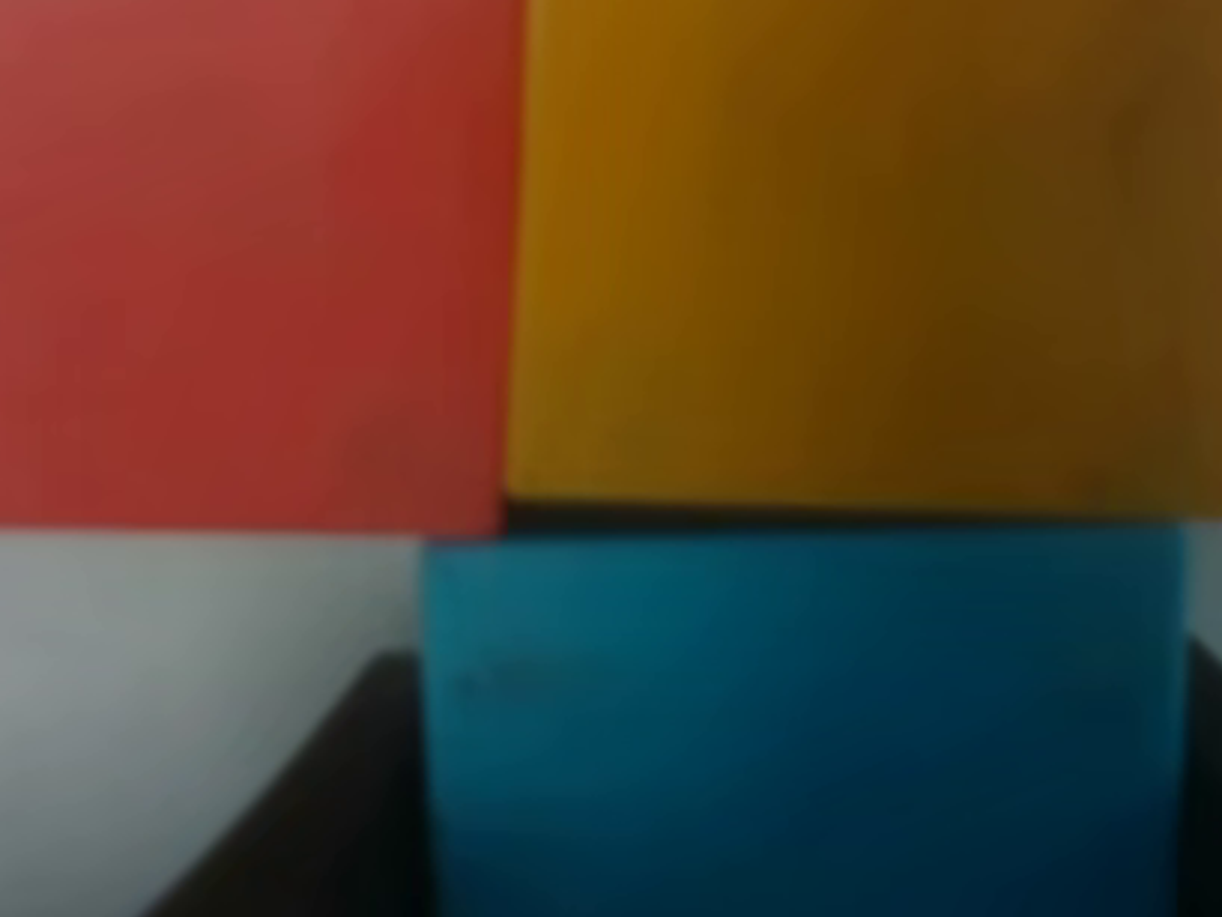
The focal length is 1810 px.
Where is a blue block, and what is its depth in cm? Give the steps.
Pixel: (835, 757)
Edge pixels: (431, 758), (1181, 758)
Span in pixels = 1181 − 431 = 750 px
Actual span ≈ 4.2 cm
Distance from the camera = focal length × actual span ÷ span in pixels = 1810 × 4.2 ÷ 750 = 10.1 cm
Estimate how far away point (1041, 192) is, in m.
0.089
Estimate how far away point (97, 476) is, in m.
0.091
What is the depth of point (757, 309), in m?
0.090
